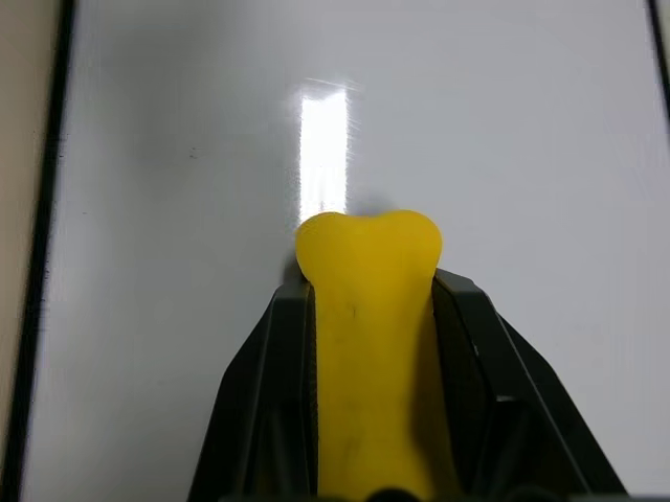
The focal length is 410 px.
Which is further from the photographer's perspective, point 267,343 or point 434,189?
point 434,189

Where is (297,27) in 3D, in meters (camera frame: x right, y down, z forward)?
(-0.010, -0.068, 0.125)

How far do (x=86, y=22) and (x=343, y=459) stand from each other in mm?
128

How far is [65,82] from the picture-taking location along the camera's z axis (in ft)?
0.36

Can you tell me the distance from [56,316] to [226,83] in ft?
0.25

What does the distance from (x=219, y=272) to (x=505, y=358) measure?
73mm

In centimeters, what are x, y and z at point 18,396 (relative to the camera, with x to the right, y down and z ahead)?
(-7.2, 3.4, 9.5)

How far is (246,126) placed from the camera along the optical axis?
118 mm

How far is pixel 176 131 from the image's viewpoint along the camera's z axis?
11.3 cm

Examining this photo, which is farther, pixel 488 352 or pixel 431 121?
pixel 431 121

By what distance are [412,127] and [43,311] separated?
0.370 ft

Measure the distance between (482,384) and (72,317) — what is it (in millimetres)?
93

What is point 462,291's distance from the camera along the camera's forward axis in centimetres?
8.2

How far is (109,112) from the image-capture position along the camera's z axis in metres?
0.11

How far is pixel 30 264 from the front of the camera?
101mm

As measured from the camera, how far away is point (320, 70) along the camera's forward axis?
12.5cm

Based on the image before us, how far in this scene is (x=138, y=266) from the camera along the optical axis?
10.5cm

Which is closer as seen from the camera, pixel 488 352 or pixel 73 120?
pixel 488 352

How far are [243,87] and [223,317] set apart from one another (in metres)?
0.07

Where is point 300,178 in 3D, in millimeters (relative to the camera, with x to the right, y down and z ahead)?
(-8, -21, 119)

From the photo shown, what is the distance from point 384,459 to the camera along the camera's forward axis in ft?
0.26
